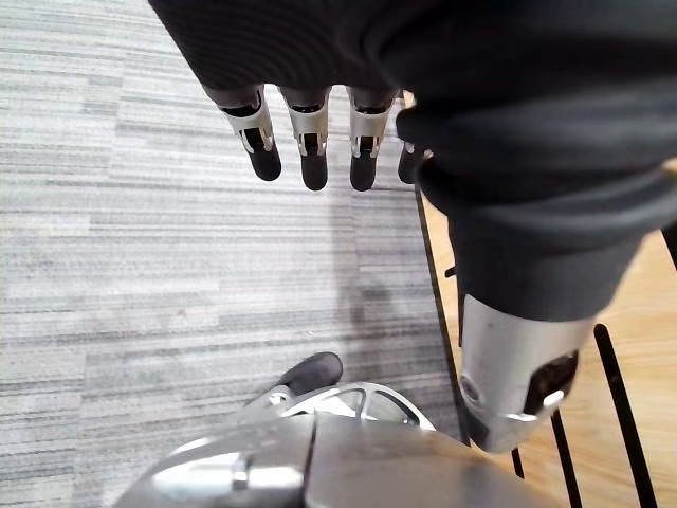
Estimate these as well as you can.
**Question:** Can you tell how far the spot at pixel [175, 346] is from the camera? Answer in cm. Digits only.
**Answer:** 55.5

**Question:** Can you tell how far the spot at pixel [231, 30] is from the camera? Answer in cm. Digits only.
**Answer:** 7.2

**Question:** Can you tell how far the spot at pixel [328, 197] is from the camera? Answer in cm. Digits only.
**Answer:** 71.5

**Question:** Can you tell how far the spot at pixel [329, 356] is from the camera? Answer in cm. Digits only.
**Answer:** 57.9

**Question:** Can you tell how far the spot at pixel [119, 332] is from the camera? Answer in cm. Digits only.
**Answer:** 54.4

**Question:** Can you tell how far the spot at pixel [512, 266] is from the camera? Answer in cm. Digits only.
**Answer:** 6.0

